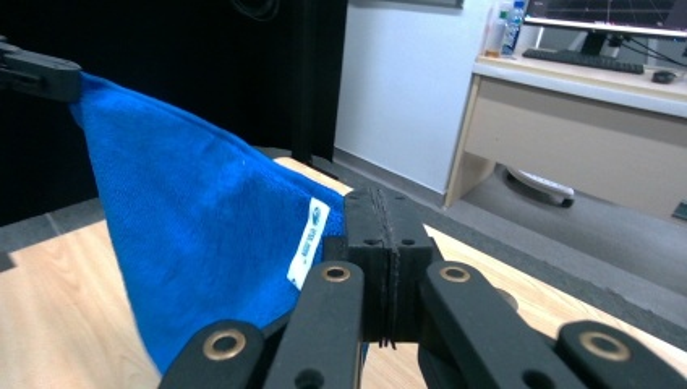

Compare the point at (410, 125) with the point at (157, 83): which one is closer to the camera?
the point at (157, 83)

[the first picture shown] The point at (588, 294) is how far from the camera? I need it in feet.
around 4.3 ft

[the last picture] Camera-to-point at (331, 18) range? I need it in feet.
around 5.1 ft

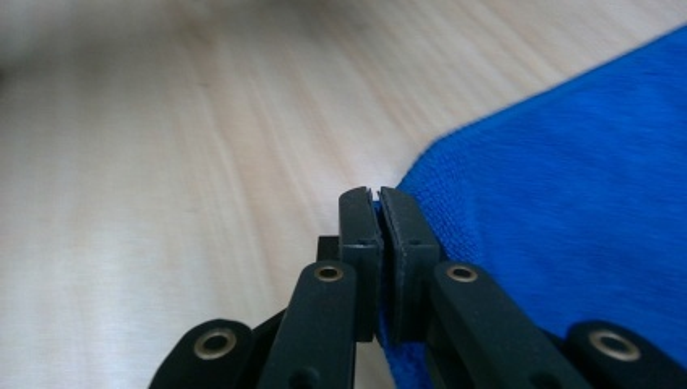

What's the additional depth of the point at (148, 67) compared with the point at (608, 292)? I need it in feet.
around 0.2 ft

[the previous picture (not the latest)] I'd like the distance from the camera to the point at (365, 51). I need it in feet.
around 5.8 ft

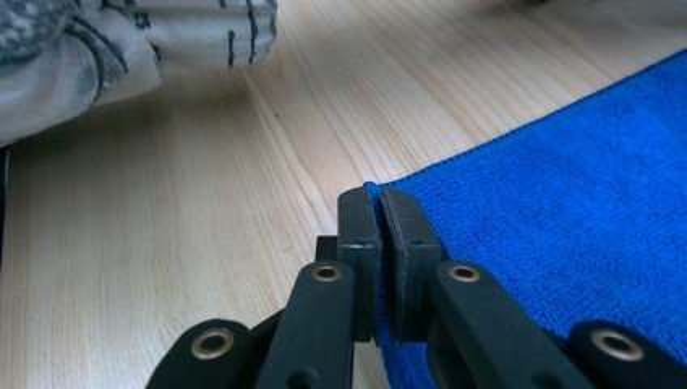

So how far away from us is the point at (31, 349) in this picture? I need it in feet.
around 0.4 ft

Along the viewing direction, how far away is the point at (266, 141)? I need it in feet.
around 0.5 ft

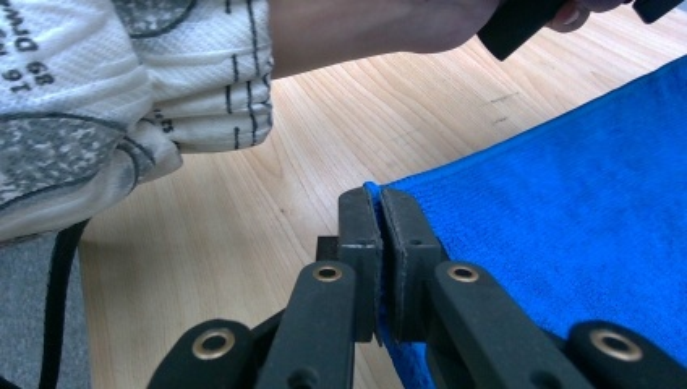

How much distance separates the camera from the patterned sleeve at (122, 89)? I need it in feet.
around 0.3 ft

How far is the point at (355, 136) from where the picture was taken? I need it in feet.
around 0.9 ft

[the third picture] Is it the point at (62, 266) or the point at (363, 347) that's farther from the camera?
the point at (62, 266)

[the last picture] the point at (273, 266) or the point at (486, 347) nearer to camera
the point at (486, 347)

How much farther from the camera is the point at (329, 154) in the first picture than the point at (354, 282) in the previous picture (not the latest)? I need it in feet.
6.0 ft

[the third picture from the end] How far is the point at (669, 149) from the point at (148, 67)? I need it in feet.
around 0.7 ft

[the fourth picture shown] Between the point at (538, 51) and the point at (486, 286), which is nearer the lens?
the point at (486, 286)

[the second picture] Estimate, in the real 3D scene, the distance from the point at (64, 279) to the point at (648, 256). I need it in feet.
around 0.7 ft

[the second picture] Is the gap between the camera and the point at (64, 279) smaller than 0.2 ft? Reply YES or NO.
NO

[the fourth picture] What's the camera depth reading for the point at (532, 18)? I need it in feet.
around 0.6 ft

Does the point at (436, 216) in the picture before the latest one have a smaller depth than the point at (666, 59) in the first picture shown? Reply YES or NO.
YES

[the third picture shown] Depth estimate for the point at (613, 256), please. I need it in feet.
around 0.3 ft

